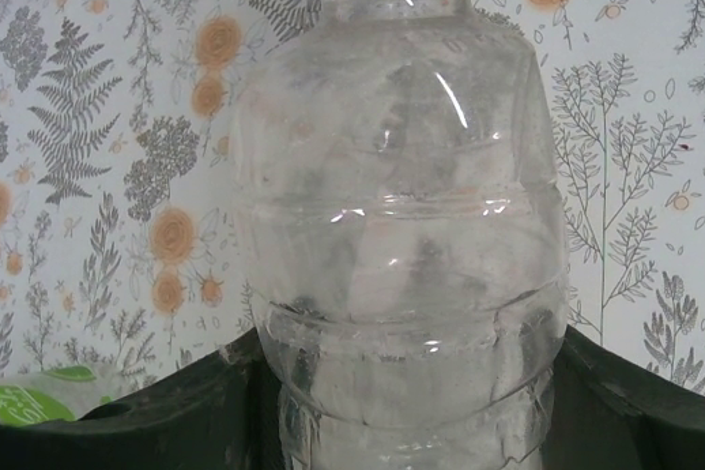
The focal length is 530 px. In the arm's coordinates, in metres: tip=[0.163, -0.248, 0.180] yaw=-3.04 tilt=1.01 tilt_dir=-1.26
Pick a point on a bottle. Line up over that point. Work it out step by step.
Bottle: at (398, 213)
Spot straight below the gripper: (515, 306)
Error right in the image ≈ 0.022 m (as if seen from straight overhead; perspective puts the point's pixel left of the landing spot)
Error up in the image ≈ 0.015 m
Image right, in the arm's axes = (cos(yaw), sin(yaw)) = (cos(-3.04), sin(-3.04)) = (-0.995, -0.101)
Image up, in the arm's axes = (-sin(yaw), cos(yaw)) = (0.101, -0.995)
Move = error right * image right + error up * image up = 0.022 * (-0.995, -0.101) + 0.015 * (0.101, -0.995) = (-0.020, -0.017) m
New position = tip + move = (0.163, -0.248) + (-0.020, -0.017) = (0.143, -0.265) m
Distance to move = sqrt((-0.020)^2 + (-0.017)^2) = 0.026 m
Lined up before the move (within 0.02 m)? 0.026 >= 0.02, so no
